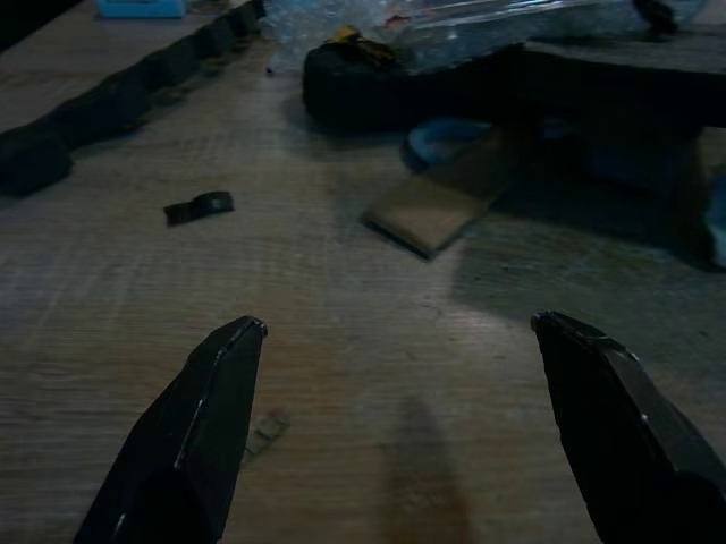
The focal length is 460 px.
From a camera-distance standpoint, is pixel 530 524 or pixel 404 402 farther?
pixel 404 402

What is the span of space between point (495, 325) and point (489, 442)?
0.043 meters

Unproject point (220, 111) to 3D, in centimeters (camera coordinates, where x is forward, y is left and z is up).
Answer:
(28.2, 9.1, 9.7)

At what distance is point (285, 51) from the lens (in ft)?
1.100

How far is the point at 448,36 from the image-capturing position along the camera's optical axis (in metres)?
0.225

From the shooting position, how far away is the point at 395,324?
0.512ft

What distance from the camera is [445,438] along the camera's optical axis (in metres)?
0.126

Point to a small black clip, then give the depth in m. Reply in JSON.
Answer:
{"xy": [199, 205], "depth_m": 0.200}

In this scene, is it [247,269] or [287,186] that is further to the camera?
[287,186]

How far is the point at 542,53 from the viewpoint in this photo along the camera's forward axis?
0.183m

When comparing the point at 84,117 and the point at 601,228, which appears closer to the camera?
the point at 601,228

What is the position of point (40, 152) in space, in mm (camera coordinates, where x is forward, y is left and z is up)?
(213, 153, 55)

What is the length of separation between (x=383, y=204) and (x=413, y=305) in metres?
0.055

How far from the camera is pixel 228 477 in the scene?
0.255 feet

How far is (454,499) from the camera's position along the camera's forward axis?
115mm

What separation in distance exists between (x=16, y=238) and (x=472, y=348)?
18.5cm

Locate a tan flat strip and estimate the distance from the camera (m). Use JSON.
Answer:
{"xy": [438, 210], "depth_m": 0.196}

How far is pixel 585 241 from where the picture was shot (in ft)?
0.625

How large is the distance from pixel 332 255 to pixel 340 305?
27mm
